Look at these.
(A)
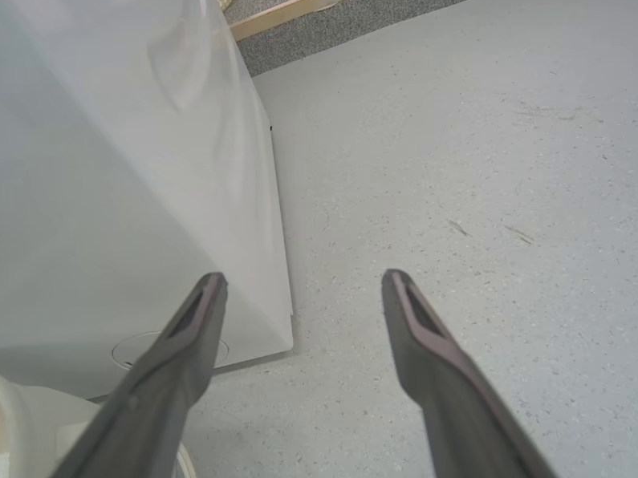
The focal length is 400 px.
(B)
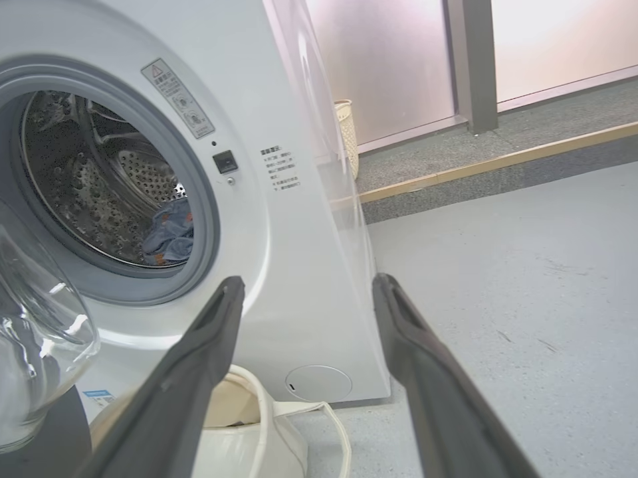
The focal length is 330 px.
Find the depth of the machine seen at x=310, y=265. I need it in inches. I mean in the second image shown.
16.4
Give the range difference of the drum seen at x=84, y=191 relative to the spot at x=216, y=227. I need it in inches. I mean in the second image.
10.7
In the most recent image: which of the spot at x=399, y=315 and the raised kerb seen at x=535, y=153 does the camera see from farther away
raised kerb seen at x=535, y=153
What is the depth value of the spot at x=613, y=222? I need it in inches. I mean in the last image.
30.9
